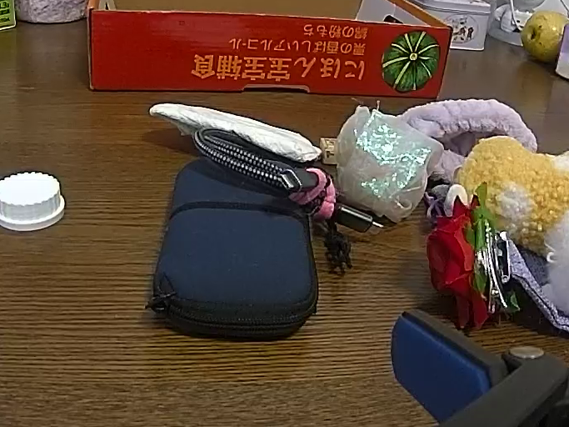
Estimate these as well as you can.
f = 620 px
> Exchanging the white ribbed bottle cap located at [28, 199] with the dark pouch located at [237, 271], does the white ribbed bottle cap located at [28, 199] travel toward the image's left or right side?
right
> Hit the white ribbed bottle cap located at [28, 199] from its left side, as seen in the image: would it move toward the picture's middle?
yes
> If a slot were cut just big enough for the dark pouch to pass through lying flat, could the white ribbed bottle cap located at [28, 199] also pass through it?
yes
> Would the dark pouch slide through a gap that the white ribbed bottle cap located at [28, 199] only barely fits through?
no
